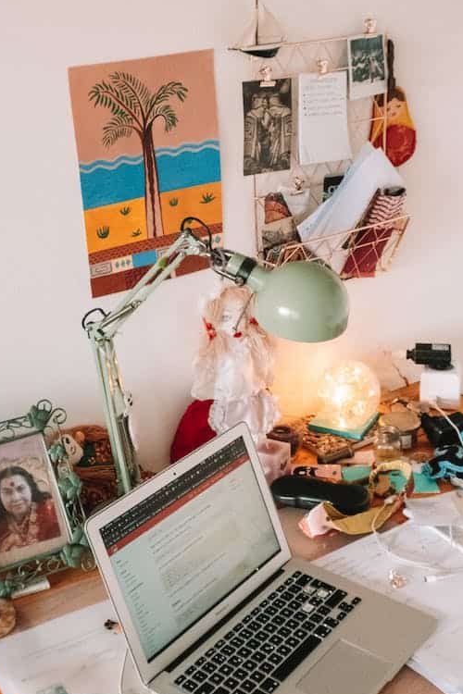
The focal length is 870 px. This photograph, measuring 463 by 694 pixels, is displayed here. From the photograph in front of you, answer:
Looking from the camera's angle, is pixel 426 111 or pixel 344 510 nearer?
pixel 344 510

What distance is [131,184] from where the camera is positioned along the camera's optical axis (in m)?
1.45

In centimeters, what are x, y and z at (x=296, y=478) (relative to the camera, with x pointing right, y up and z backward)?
(11, -23, -151)

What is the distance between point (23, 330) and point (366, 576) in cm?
67

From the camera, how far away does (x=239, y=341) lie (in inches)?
62.4

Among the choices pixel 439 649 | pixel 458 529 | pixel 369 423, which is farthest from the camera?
pixel 369 423

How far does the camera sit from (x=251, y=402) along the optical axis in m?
1.60

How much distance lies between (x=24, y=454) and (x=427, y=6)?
116 cm

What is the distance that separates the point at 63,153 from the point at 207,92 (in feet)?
0.94

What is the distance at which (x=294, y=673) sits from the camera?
1.13 meters

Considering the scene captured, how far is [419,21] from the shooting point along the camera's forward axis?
67.6 inches

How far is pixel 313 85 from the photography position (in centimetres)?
158

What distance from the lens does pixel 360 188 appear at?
1.68 meters

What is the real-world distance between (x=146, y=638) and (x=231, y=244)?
761 millimetres

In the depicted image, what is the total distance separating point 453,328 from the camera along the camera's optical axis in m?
2.05

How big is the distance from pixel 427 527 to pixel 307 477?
22 centimetres

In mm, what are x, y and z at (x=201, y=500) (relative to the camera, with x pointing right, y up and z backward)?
(-43, -217, -1229)

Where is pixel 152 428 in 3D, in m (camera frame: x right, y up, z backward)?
(-0.15, -0.16, -1.64)

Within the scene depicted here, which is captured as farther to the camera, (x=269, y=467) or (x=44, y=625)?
(x=269, y=467)

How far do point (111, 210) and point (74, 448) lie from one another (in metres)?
0.40

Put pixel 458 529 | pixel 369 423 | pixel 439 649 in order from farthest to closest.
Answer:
pixel 369 423 → pixel 458 529 → pixel 439 649

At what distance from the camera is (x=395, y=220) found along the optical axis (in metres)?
1.74
